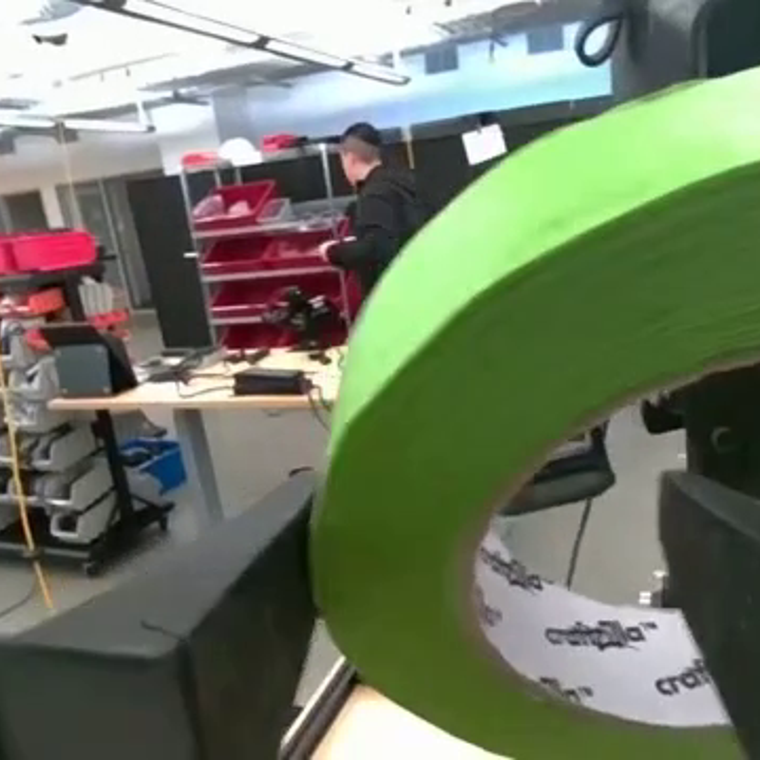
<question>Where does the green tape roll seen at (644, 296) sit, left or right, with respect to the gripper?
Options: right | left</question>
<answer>right</answer>
